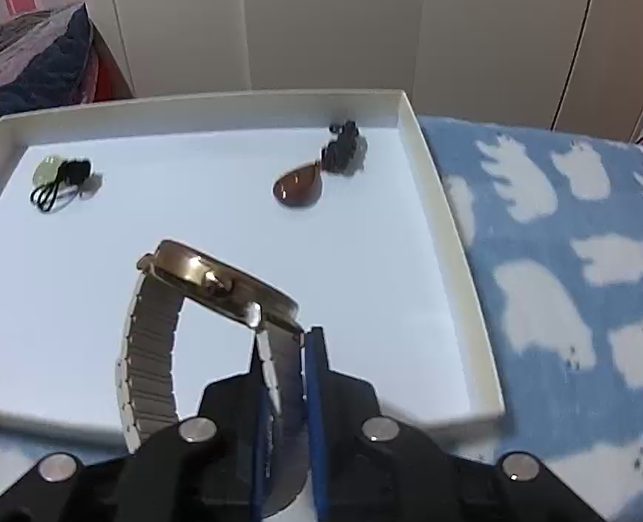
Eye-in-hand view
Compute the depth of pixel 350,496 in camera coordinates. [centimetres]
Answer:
approx. 6.7 centimetres
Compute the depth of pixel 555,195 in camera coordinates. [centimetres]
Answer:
approx. 29.9 centimetres
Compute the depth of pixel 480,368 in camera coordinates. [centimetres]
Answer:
approx. 20.0 centimetres
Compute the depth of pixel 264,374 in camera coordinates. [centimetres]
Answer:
approx. 10.1 centimetres
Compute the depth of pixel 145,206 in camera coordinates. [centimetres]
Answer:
approx. 28.2 centimetres
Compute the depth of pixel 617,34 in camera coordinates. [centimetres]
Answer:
approx. 85.2 centimetres
